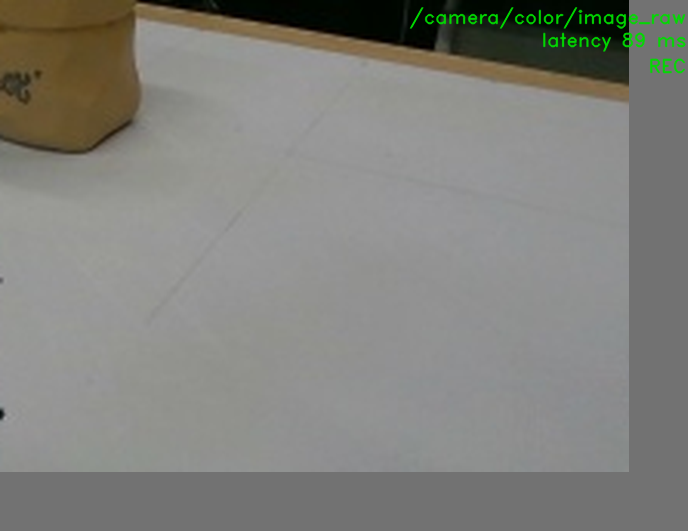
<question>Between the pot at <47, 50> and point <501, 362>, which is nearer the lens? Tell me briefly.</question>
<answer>Closer: point <501, 362></answer>
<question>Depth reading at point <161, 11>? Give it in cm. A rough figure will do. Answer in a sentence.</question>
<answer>Its depth is about 57 cm.</answer>
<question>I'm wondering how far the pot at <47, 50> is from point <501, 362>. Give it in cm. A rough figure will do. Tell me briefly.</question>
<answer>Looks like 22 cm.</answer>
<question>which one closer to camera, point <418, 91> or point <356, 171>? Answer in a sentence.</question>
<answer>Point <356, 171> sits closer.</answer>
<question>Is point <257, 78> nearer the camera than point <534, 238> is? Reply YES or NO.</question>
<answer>NO</answer>
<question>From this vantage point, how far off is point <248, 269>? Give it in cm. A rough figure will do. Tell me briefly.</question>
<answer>About 24 cm from the camera.</answer>
